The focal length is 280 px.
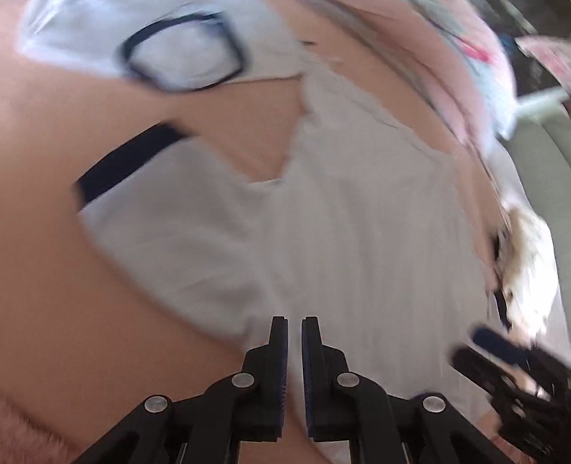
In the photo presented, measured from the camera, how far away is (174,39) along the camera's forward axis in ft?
0.69

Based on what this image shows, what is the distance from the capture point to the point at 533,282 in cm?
39.5

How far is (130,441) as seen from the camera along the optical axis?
0.05 m

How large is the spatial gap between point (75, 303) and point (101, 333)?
0.065 ft

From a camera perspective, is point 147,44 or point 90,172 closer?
point 90,172

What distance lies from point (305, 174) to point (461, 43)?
758 millimetres

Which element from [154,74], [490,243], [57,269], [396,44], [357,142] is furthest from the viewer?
[396,44]

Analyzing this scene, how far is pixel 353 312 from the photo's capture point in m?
0.19

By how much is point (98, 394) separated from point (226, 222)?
0.388ft

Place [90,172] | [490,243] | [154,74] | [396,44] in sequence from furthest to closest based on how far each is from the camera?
[396,44]
[490,243]
[154,74]
[90,172]

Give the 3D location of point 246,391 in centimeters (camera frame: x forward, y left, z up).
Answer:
(6.8, 1.1, -4.4)

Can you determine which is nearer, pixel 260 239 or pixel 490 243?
pixel 260 239

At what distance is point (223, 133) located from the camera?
0.20 metres

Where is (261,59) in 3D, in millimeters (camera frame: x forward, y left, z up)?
(275, 29, 195)

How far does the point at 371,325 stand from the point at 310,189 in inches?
4.51

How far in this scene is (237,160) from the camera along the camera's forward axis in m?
0.20

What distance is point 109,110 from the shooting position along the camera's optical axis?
155 millimetres

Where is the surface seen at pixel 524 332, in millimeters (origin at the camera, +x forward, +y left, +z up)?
(424, -530, -213)

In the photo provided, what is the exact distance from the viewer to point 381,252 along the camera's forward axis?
23.4 centimetres

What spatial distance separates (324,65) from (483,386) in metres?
0.43

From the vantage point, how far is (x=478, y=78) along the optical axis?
1.937 ft

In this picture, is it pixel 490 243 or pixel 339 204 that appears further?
pixel 490 243

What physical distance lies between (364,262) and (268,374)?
0.15 m
